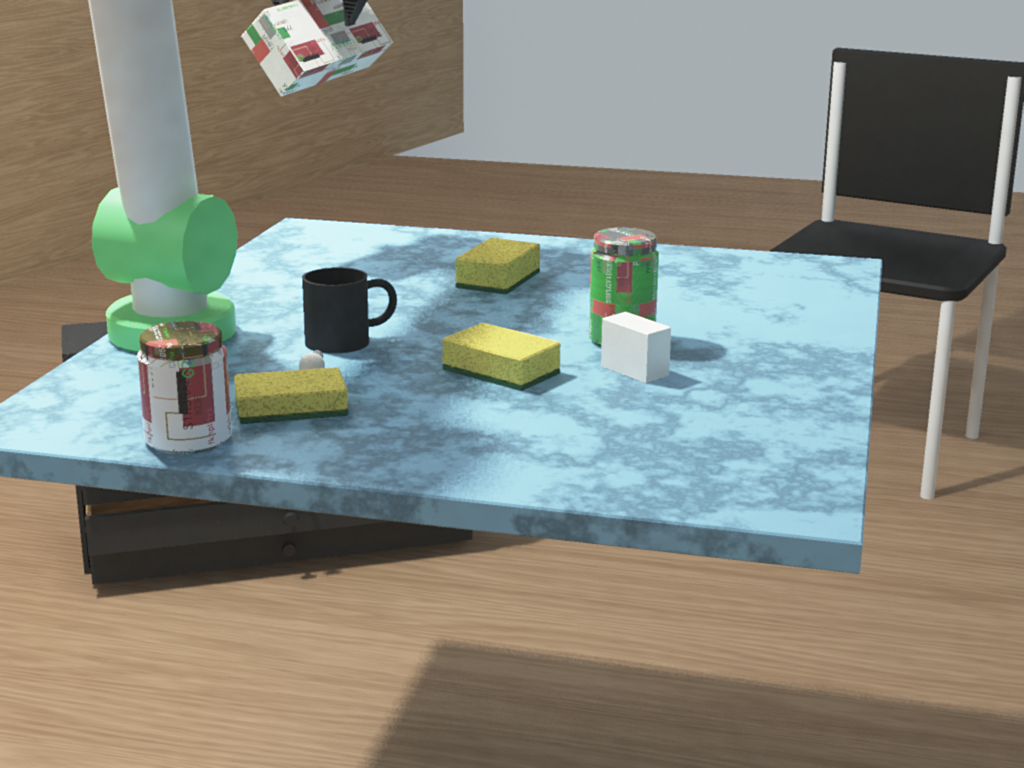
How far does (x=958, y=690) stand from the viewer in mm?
2513

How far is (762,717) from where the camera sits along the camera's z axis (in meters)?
2.435

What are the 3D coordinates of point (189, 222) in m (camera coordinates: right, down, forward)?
(-0.349, -0.175, 1.665)

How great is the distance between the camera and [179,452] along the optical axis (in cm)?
144.0

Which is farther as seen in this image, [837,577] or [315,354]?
[837,577]

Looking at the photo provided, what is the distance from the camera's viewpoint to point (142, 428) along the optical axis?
150.5cm

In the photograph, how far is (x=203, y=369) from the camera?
1418 millimetres

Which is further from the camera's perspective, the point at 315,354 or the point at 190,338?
the point at 315,354

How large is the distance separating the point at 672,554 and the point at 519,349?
1.425m

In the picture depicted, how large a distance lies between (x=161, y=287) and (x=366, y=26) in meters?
0.505

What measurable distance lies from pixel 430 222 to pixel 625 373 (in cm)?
373.4

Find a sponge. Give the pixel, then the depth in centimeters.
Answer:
(290, 395), 151.7 centimeters

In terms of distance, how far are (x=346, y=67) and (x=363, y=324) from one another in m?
0.443

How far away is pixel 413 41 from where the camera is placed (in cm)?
632.4

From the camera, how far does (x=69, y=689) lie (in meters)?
2.500

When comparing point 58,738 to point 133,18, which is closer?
point 133,18

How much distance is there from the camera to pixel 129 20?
1.580 metres

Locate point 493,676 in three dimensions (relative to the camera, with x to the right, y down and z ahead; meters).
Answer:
(-0.031, 0.484, 2.545)
